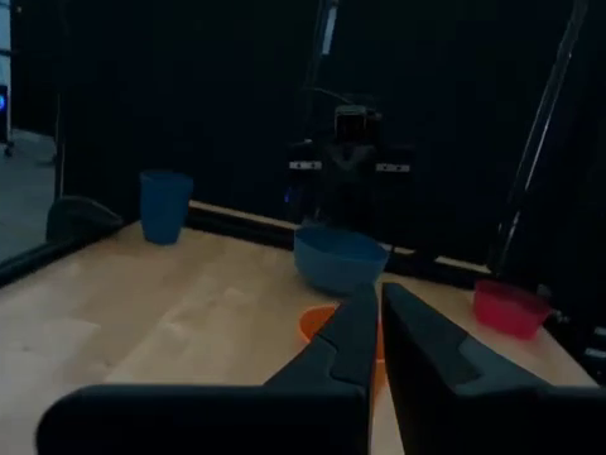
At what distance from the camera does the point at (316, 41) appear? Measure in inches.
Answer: 27.6 in.
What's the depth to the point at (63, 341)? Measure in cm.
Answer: 35.2 cm.
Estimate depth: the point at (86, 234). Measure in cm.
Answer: 52.6 cm.
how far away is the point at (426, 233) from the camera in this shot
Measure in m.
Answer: 0.740 m.
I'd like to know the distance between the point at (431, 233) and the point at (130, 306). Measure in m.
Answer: 0.526 m.
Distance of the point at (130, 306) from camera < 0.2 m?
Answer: Nope.
